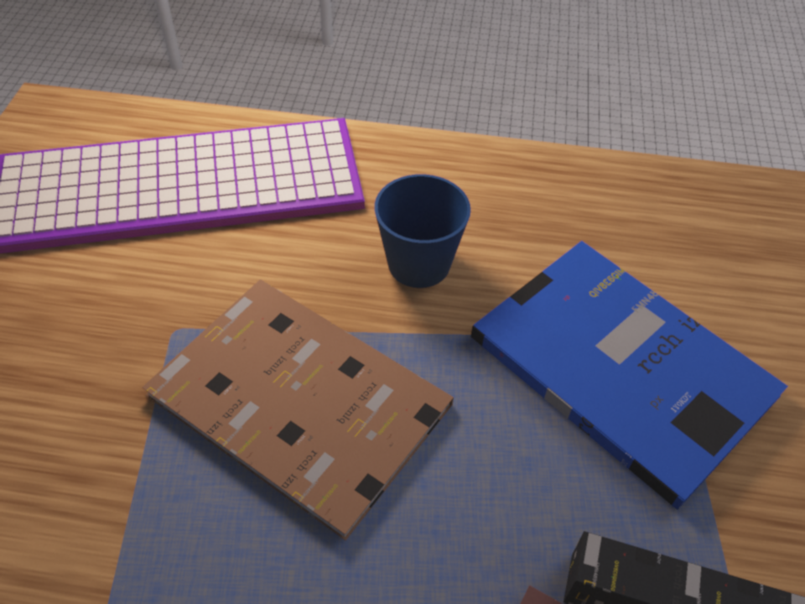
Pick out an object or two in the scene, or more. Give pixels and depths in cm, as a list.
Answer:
- keyboard (176, 184): 79.0 cm
- cup (421, 220): 74.9 cm

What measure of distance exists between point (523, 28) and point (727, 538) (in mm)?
1743

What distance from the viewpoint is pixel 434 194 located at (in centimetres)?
72.7

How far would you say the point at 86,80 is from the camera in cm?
191.0

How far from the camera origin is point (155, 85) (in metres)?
1.904

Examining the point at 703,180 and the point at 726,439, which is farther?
the point at 703,180

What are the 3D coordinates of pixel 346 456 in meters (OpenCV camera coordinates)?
(-0.043, 0.119, 0.611)

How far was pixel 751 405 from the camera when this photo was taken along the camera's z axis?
0.644m

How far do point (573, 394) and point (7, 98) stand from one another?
1705 millimetres

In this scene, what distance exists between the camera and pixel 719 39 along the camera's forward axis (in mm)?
2078

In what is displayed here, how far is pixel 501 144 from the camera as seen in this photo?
2.820 feet

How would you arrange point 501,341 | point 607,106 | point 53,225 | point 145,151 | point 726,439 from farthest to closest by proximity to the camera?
1. point 607,106
2. point 145,151
3. point 53,225
4. point 501,341
5. point 726,439

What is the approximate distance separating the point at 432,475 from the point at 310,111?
1.387 metres

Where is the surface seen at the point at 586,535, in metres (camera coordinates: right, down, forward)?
(0.126, 0.160, 0.544)

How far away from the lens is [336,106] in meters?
1.870

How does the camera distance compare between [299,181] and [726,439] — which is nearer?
[726,439]

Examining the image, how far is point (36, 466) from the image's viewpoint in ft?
2.015

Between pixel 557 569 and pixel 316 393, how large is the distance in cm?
22.8
